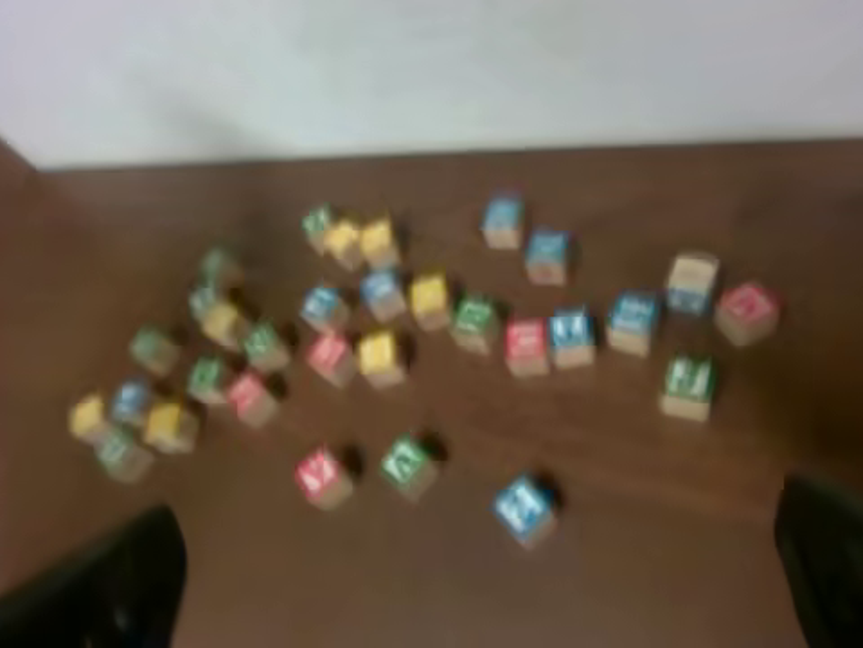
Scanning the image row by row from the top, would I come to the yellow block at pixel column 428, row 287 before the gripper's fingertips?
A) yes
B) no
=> A
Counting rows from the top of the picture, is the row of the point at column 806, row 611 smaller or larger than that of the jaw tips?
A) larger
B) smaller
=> A
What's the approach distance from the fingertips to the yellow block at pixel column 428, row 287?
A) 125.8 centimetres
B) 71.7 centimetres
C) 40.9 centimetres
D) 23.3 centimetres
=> C
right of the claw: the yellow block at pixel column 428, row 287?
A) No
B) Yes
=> A
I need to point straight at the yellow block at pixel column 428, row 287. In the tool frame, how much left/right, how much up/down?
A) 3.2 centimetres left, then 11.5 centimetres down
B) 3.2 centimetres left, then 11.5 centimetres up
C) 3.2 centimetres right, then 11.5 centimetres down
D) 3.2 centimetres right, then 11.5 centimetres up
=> A
